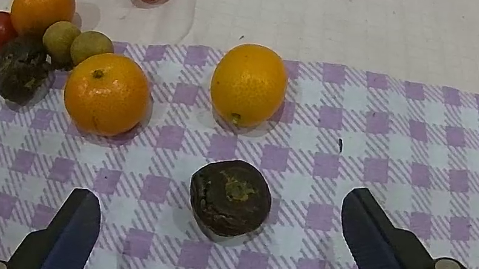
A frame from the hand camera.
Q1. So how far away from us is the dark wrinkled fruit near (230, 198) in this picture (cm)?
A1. The camera is 14.5 centimetres from the dark wrinkled fruit near (230, 198).

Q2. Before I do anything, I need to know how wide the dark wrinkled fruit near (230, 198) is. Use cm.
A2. Close to 3.3 centimetres.

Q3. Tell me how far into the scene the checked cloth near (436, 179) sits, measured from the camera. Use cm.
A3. The depth is 16.7 centimetres.

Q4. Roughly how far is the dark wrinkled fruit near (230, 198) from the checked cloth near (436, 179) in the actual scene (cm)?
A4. Close to 10.9 centimetres.

